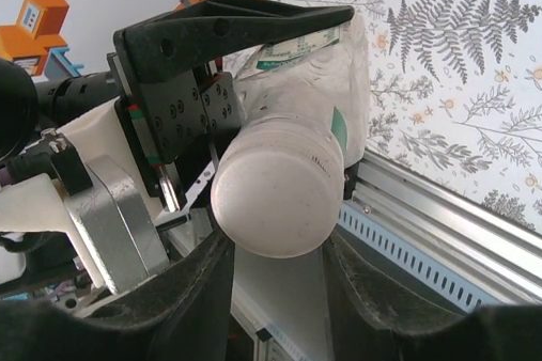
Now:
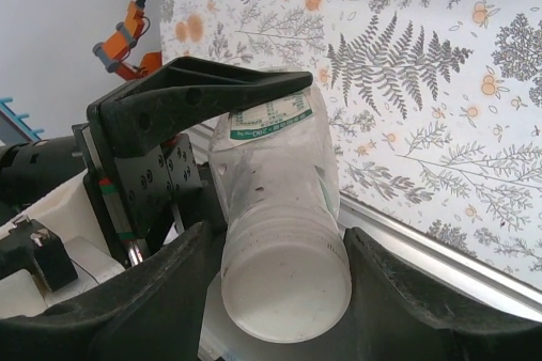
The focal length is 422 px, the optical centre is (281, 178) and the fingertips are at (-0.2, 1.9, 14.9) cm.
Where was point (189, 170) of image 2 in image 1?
[230, 108]
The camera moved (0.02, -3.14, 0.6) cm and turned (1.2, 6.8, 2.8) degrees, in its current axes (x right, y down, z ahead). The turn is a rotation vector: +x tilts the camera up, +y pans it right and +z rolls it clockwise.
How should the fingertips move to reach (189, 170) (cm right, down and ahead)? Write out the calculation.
Same point in image 1: (230, 108)
Lens distortion: small
Corrected for the turn = (230, 108) rotated by (-1.2, -6.8, -2.8) degrees = (175, 119)
Shift in y = 119 − 170 = -51 px
Pixels from centre = 119 − 178 = -59 px
Depth = (focal length × move down − pixels from centre × move ahead) ÷ shift = (422 × (-3.14) − (-59) × 0.6) ÷ (-51) = (-1325.08 − (-35.4)) ÷ (-51) = -1289.68 ÷ (-51) = 25.3 cm
Right of the camera = (x − centre x) × depth ÷ focal length = (189 − 281) × 25.3 ÷ 422 = -5.5 cm
Down from the camera = (y − centre y) × depth ÷ focal length = (170 − 178) × 25.3 ÷ 422 = -0.5 cm
From the fingertips = (right, down, depth) − fingertips = (-5.5, -0.5, 25.3) − (-0.2, 1.9, 14.9) = (-5.3, -2.4, 10.4) cm
Between the fingers? no
